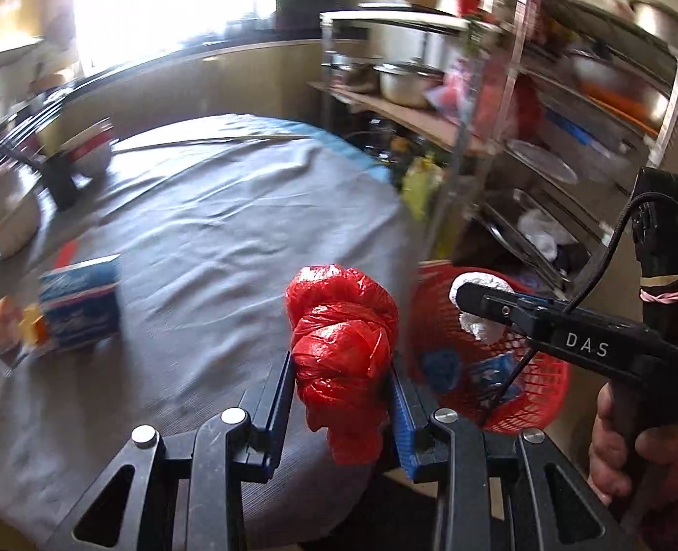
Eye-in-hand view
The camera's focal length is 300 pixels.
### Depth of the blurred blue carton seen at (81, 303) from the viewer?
approximately 19.4 centimetres

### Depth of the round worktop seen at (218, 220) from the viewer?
approximately 35.8 centimetres

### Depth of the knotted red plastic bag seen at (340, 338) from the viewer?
approximately 10.6 centimetres

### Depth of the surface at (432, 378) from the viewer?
approximately 32.4 centimetres

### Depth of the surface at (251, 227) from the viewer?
approximately 35.0 centimetres

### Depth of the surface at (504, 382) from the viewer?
approximately 35.1 centimetres

